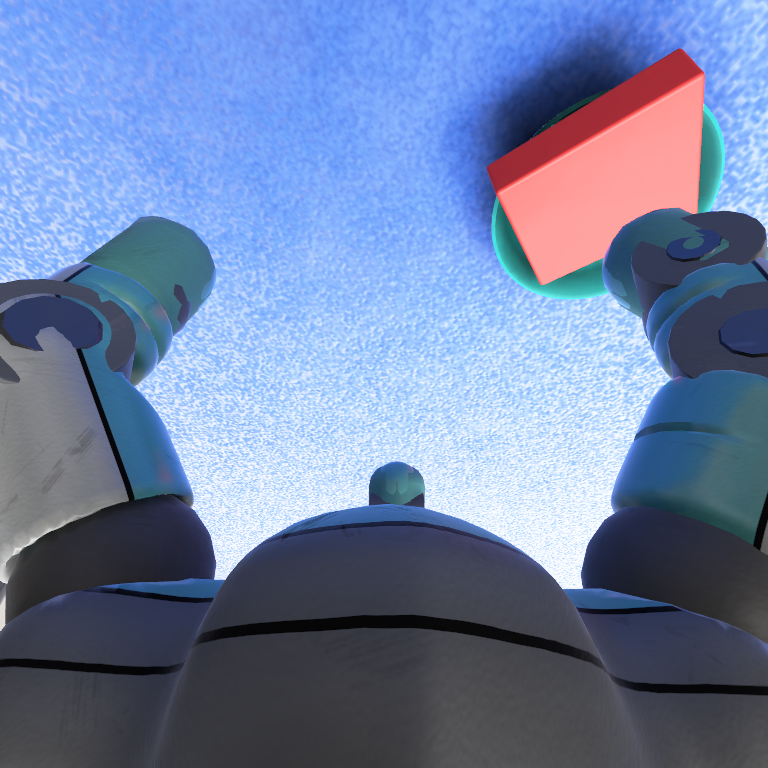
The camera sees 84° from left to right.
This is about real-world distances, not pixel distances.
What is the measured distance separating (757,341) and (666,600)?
1.59 inches

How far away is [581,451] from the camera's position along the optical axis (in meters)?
0.47

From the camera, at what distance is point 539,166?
7.70 inches

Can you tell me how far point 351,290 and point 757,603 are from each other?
303mm

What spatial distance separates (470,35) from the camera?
0.21 metres

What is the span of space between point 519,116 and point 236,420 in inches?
14.50

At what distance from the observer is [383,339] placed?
1.184ft

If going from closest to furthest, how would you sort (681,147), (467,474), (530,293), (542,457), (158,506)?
(158,506) < (681,147) < (530,293) < (542,457) < (467,474)

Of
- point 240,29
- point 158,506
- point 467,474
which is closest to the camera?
point 158,506

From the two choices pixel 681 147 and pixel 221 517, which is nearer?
pixel 681 147

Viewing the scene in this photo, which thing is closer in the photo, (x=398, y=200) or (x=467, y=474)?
(x=398, y=200)

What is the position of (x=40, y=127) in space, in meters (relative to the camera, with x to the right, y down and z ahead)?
(-0.204, -0.153, 0.252)

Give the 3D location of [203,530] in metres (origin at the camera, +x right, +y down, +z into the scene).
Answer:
(-0.027, 0.022, 0.063)

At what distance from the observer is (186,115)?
0.24 meters

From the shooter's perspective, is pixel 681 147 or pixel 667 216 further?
pixel 681 147

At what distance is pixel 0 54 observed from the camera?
8.93 inches

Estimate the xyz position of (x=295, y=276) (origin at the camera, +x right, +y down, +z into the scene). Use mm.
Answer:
(-67, -81, 319)

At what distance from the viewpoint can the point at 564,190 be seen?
207mm

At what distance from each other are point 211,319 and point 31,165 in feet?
0.47

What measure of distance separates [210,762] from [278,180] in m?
0.29

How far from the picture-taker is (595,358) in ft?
1.20

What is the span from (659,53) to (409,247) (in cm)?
16.4

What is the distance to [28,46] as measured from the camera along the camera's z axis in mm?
224
